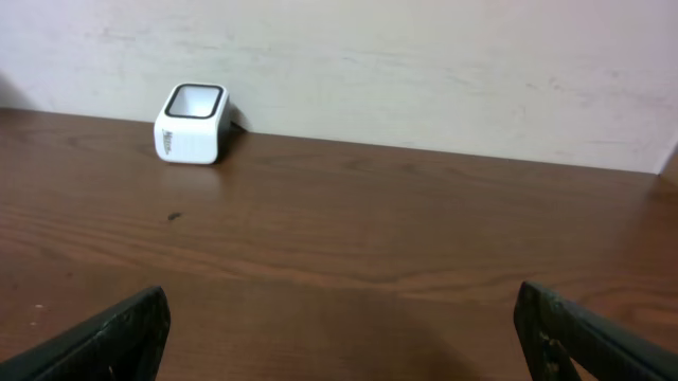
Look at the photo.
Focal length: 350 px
With respect to the fingers, the scanner is located on the left.
Measured along the approach axis, the fingertips are short of the scanner by thirty-nine centimetres.
